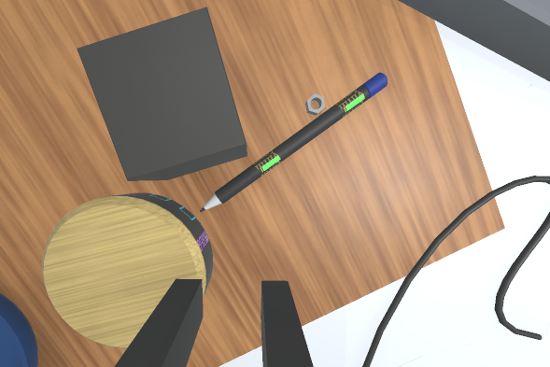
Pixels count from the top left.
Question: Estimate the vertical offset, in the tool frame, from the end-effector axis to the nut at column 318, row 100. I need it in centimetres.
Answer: Up 10.3 centimeters.

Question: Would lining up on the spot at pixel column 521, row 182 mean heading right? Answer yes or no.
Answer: Yes.

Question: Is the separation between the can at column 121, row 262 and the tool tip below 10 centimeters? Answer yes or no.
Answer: Yes.

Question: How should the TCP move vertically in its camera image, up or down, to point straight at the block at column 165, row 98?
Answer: Up.

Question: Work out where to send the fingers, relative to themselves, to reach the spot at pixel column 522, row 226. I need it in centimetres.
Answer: Right 19.0 centimeters, up 2.7 centimeters and forward 4.3 centimeters.

